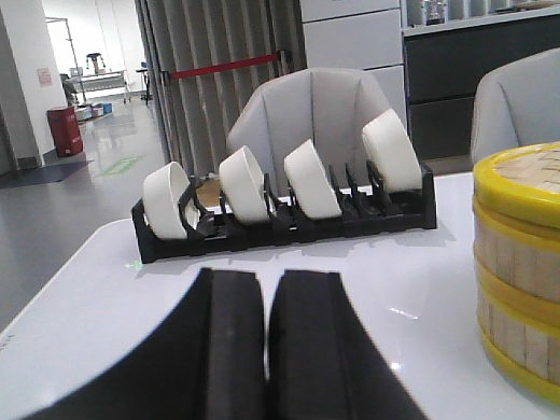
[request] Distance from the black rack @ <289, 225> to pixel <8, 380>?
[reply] 14.9 inches
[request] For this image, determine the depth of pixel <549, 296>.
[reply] 14.1 inches
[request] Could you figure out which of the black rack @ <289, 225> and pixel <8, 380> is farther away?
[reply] The black rack @ <289, 225>
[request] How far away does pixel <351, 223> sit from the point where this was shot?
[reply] 27.7 inches
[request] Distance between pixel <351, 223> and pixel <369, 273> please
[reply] 4.3 inches
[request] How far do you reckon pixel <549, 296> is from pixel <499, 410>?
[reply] 3.5 inches
